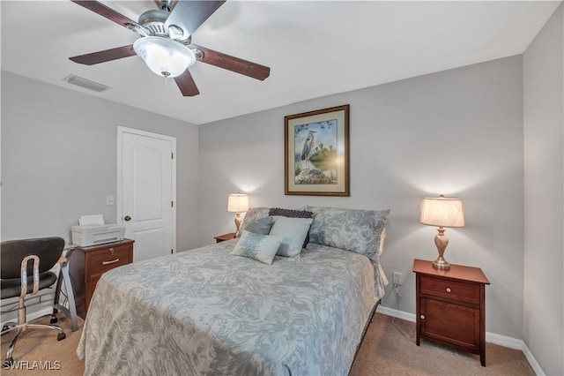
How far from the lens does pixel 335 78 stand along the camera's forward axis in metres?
2.48

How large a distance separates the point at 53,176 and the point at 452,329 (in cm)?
412

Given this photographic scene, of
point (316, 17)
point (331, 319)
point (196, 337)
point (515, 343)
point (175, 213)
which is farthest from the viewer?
point (175, 213)

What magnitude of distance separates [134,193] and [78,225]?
730 mm

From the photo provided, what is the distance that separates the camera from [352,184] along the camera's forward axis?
2734 millimetres

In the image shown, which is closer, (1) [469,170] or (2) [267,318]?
(2) [267,318]

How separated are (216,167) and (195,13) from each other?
292 cm

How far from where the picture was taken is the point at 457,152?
7.22 feet

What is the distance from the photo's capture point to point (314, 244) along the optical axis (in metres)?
2.42

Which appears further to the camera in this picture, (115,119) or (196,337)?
(115,119)

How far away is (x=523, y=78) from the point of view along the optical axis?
1.96 meters

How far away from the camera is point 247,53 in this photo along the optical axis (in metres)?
2.00

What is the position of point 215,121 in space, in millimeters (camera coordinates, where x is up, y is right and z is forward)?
(1132, -1132, 4008)

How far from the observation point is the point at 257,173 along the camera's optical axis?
11.5ft

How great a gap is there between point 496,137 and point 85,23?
11.0ft

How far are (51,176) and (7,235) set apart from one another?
0.67 meters

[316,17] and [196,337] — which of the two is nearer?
[196,337]

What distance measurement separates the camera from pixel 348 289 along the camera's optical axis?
155 centimetres

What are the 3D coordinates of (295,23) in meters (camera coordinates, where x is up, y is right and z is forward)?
(1.15, 0.10, 1.65)

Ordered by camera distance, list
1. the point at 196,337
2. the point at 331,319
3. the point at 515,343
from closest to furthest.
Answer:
the point at 196,337, the point at 331,319, the point at 515,343

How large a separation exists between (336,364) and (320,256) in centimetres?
91

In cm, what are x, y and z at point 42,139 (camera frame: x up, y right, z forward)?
(51, -255, 252)

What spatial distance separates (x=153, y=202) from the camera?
3.51 metres
